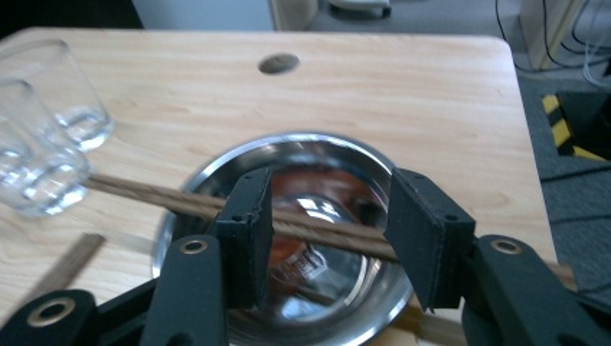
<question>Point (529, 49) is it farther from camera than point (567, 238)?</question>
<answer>yes</answer>
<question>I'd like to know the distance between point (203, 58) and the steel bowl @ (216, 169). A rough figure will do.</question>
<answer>approx. 11 inches</answer>
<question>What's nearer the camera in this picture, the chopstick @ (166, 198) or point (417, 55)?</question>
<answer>the chopstick @ (166, 198)</answer>
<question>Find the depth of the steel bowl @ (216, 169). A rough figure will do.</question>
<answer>approx. 8 inches</answer>
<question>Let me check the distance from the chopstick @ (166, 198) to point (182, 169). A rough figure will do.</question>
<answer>approx. 4 inches</answer>
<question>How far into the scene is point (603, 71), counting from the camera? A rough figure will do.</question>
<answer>approx. 49 inches</answer>
